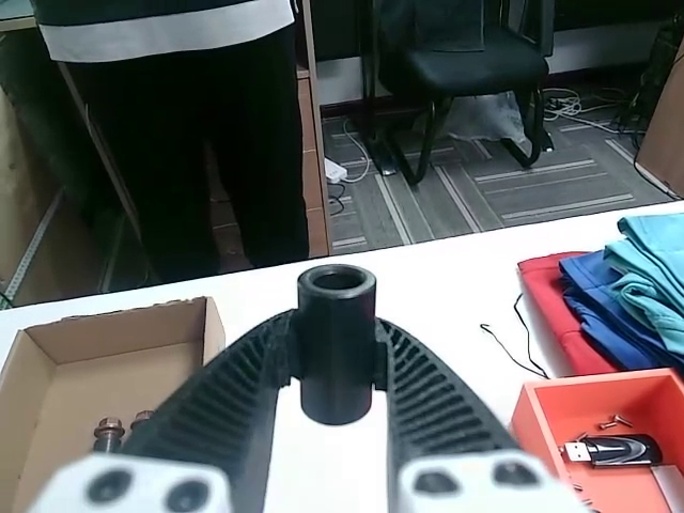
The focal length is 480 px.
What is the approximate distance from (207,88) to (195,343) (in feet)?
1.665

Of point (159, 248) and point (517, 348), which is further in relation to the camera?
point (159, 248)

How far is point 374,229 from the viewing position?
150.3 cm

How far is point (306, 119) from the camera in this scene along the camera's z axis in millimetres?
1120

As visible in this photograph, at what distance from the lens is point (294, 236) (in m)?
1.041

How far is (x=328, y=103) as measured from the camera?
1.869m

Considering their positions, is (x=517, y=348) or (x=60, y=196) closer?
(x=517, y=348)

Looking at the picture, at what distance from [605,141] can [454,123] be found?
1.756 feet

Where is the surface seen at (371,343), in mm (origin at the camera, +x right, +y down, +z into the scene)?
(5, 25, 136)

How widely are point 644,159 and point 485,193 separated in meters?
0.552

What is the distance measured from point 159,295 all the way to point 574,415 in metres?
0.370

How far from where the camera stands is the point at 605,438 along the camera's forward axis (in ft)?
1.058

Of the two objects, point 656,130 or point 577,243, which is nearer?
point 577,243

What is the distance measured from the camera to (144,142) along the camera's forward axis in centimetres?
81.8

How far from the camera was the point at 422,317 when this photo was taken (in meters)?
0.419

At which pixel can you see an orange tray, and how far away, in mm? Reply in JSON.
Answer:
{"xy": [540, 410], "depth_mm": 300}

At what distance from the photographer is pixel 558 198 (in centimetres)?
153.0

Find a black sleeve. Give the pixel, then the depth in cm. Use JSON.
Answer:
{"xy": [337, 305], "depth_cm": 12.6}

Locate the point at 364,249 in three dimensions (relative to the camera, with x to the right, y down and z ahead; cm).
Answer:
(3.9, -2.2, 144.3)
